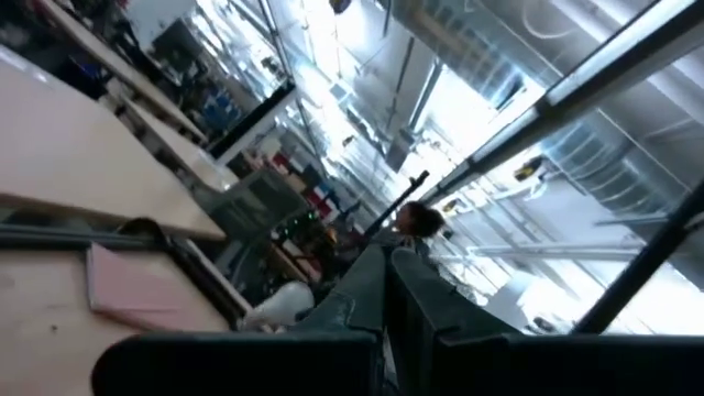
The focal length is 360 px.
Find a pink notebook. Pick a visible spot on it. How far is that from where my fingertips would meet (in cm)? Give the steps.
Where the fingertips would meet: pixel (387, 263), depth ≈ 11.0 cm
Pink notebook: pixel (135, 297), depth ≈ 50.5 cm
Forward = object depth - fingertip depth = 50.5 - 11.0 = 39.5 cm
Right of the fingertips ≈ -32.3 cm
Down from the fingertips ≈ 11.8 cm
Straight-line distance = √(forward² + right² + down²) = √(39.5² + (-32.3)² + 11.8²) = 52.4 cm
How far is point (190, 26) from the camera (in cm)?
427.4
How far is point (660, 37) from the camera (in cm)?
155.4
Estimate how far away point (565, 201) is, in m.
3.580
